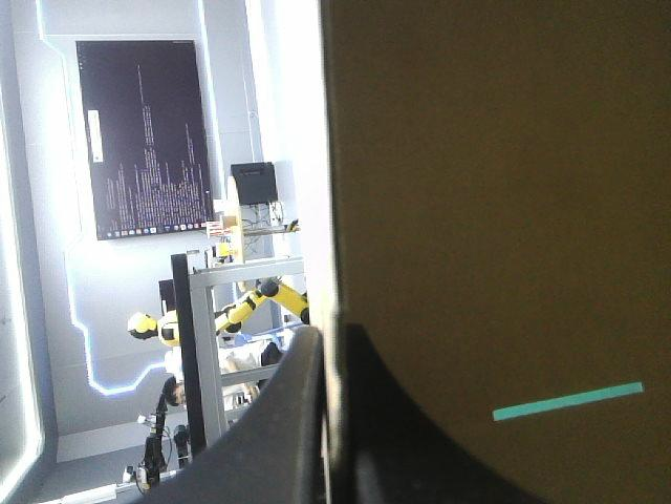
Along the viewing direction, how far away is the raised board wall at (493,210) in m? 0.11
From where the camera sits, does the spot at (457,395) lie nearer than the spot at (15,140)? Yes.
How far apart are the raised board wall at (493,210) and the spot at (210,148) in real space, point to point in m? 4.85
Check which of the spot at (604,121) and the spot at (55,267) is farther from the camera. spot at (55,267)
